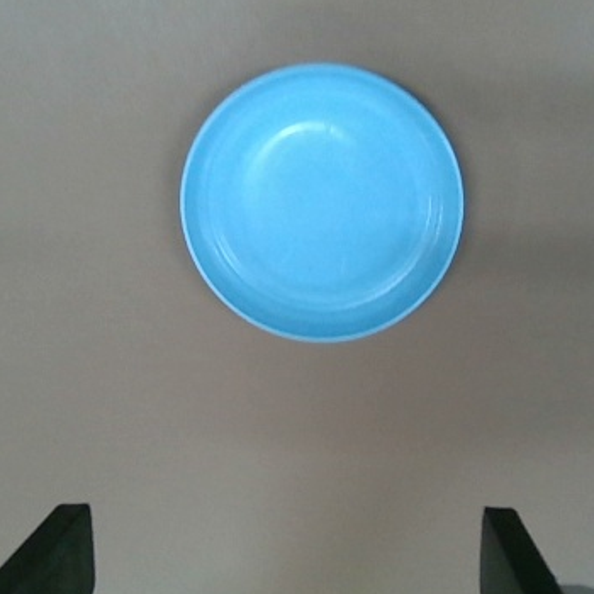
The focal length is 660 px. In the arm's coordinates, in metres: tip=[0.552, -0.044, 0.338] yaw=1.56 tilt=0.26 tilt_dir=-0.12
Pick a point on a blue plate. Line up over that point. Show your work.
Blue plate: at (323, 206)
Going straight down, the gripper lands at: (324, 222)
Error right in the picture ≈ -0.001 m
Error up in the picture ≈ 0.013 m
Picture right, in the arm's axes = (cos(yaw), sin(yaw)) = (cos(1.56), sin(1.56)) = (0.011, 1.000)
Picture up, in the arm's axes = (-sin(yaw), cos(yaw)) = (-1.000, 0.011)
Move = error right × picture right + error up × picture up = -0.001 × (0.011, 1.000) + 0.013 × (-1.000, 0.011) = (-0.013, -0.001) m
Goal = tip + move = (0.552, -0.044) + (-0.013, -0.001) = (0.539, -0.045) m
Distance to move = √((-0.013)² + (-0.001)²) = 0.013 m
Lined up before the move (within 0.02 m)? 0.013 < 0.02, so yes
